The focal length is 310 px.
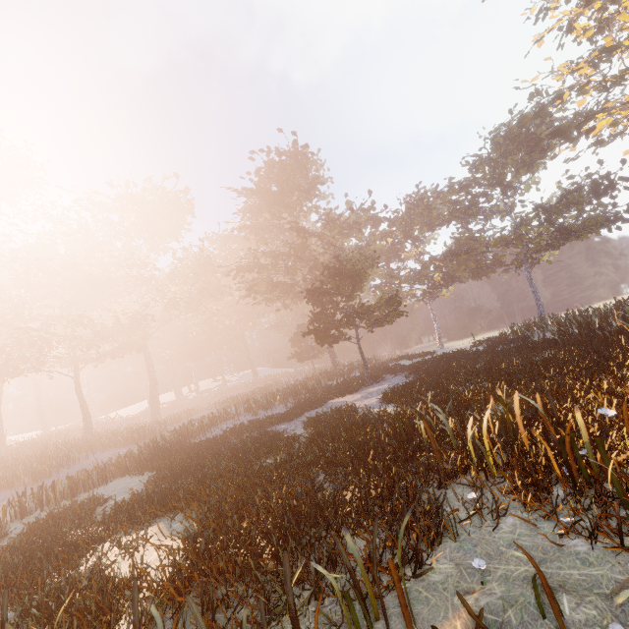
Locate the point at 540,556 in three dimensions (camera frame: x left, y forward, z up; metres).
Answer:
(-2.55, 3.55, -2.73)

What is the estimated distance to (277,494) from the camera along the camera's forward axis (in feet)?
24.5

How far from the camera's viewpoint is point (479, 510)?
446 centimetres

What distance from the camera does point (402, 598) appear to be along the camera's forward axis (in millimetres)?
2930

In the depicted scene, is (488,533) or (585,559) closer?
(585,559)

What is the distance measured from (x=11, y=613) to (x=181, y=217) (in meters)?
53.1

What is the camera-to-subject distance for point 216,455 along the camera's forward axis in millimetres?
13219

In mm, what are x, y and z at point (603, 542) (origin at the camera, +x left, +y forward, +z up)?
(-3194, 3471, -2511)

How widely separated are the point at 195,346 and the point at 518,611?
73.2 m

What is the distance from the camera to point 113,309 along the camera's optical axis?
4903 cm

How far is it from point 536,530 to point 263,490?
5712 millimetres

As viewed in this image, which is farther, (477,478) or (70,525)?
(70,525)

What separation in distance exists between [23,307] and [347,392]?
33271 millimetres

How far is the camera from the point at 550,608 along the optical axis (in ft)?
9.47

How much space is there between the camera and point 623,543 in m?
3.29

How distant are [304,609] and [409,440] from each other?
4.87m

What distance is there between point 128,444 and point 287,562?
33652mm

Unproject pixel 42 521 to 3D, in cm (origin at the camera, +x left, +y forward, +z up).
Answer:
(941, 1089, -716)

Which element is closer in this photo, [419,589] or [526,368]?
[419,589]

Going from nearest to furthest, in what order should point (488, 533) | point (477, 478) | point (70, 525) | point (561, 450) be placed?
point (488, 533) < point (561, 450) < point (477, 478) < point (70, 525)

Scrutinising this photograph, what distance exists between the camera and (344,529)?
3.72m

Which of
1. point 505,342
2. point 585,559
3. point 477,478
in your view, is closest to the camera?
point 585,559

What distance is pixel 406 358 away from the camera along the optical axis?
3122cm
